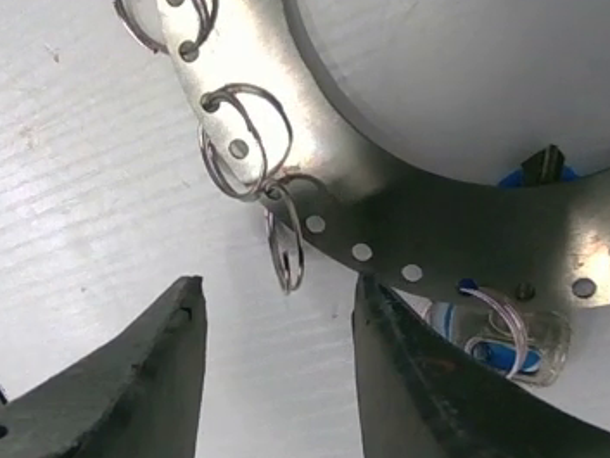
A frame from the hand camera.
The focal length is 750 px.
What is the depth value of the spot at pixel x=521, y=355?
16.5 centimeters

Compare the depth of the spot at pixel x=130, y=218 and the spot at pixel x=564, y=166. Which is farther?
the spot at pixel x=130, y=218

Tell me the distance from the viewpoint to the spot at pixel x=203, y=69.
15.7 centimeters

The spot at pixel x=7, y=21 is it farther from camera than the spot at pixel x=21, y=301? (Y/N)
N

What's the camera depth reading for the spot at pixel x=327, y=365?
18.1 centimeters

Not the pixel distance, the real one: how far is the spot at pixel x=130, y=218 from the spot at pixel x=21, y=301?
4.5 centimeters

Please compute the straight-line distance between the spot at pixel x=564, y=166 and the spot at pixel x=7, y=21.
12.6 centimeters

Judging from the image, how far is the spot at pixel x=203, y=69 from the spot at pixel x=327, y=365?
7.6 centimeters

